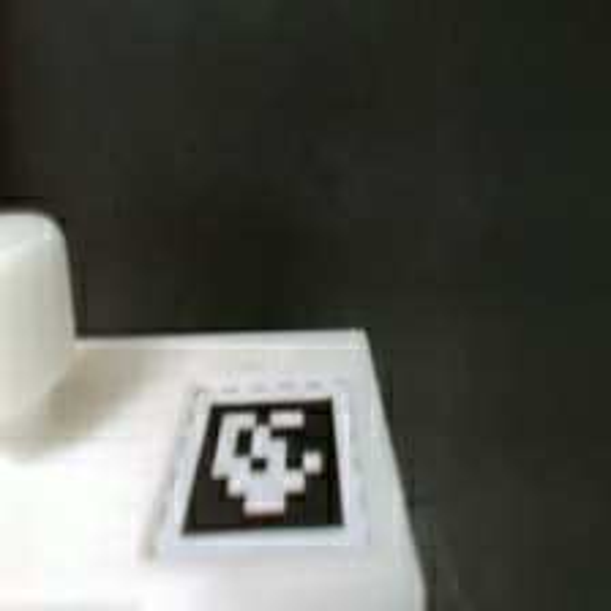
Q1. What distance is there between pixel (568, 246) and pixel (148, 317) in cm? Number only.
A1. 13.8

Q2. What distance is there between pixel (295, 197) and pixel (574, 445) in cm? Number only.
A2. 10.8

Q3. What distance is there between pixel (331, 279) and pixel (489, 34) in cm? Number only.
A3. 6.3

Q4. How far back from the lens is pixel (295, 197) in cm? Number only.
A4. 13.7

